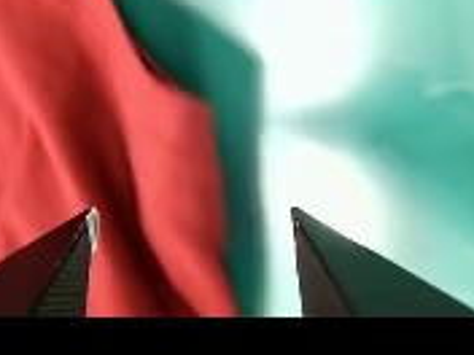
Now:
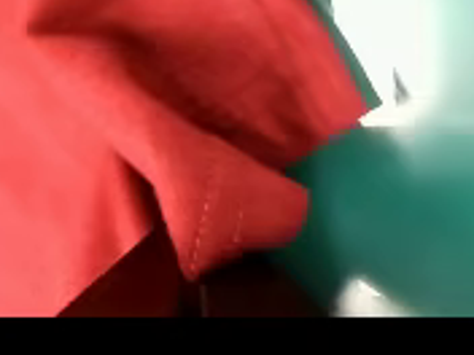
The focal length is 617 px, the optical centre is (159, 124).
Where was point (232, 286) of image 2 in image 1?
on the gripper
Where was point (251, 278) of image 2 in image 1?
on the gripper
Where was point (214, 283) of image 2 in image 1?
on the gripper
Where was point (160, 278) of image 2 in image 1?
on the gripper
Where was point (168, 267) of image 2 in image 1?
on the gripper
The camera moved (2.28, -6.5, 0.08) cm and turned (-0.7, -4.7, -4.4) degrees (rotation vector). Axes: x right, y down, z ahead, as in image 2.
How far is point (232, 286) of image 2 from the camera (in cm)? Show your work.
Match in image 1: it moves with the camera, so can't triangulate
Depth by eye ≈ 11.7 cm
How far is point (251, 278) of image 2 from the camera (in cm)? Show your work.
Match in image 1: it moves with the camera, so can't triangulate
Depth by eye ≈ 11.9 cm
